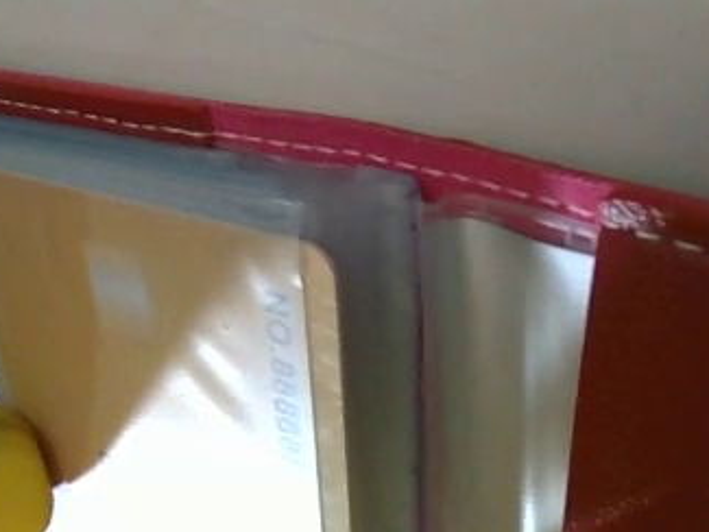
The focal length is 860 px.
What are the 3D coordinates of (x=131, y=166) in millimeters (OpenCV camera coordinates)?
(-22, -10, 86)

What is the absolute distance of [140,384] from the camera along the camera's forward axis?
96 millimetres

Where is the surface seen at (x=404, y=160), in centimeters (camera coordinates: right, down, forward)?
(0.4, -0.9, 7.6)

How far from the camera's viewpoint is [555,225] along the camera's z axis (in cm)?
6.9

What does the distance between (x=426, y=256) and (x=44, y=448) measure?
67 mm

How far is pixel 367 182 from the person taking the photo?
2.98 inches

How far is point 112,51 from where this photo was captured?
9.6 centimetres

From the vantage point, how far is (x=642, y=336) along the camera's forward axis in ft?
0.22

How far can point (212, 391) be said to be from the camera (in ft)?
0.29

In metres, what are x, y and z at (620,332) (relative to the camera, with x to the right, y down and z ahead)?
(0.021, 0.005, 0.067)

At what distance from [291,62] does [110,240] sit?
0.03 meters

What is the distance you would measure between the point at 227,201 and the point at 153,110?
0.02 meters

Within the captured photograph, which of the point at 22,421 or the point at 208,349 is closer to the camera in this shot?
the point at 208,349

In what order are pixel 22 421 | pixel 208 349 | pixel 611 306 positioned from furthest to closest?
pixel 22 421 > pixel 208 349 > pixel 611 306

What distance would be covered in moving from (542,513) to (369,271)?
0.095ft

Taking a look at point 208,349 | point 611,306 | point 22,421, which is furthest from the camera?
point 22,421

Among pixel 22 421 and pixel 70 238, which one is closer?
pixel 70 238

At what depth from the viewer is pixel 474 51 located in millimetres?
72

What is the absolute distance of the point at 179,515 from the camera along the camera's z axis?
0.336ft

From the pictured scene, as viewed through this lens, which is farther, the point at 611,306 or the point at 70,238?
the point at 70,238

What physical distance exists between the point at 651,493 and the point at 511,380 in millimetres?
15

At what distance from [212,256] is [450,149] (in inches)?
0.95

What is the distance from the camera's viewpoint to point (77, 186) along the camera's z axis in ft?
0.29
